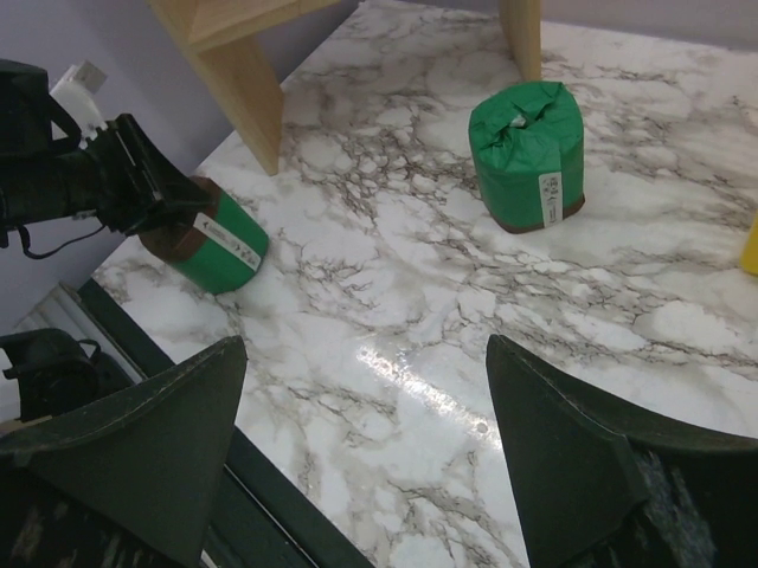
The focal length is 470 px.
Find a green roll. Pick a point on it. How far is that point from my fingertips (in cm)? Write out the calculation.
Where the fingertips would meet: pixel (363, 348), depth: about 14.9 cm
Green roll: pixel (527, 154), depth: about 41.8 cm
Ahead = object depth - fingertip depth = 41.8 - 14.9 = 26.9 cm
Right of the fingertips: about 13.7 cm
Down from the fingertips: about -13.9 cm
Distance = sqrt(ahead^2 + right^2 + down^2) = sqrt(26.9^2 + 13.7^2 + (-13.9)^2) = 33.2 cm
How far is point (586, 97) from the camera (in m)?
0.588
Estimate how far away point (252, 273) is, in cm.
59.1
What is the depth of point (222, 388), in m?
0.126
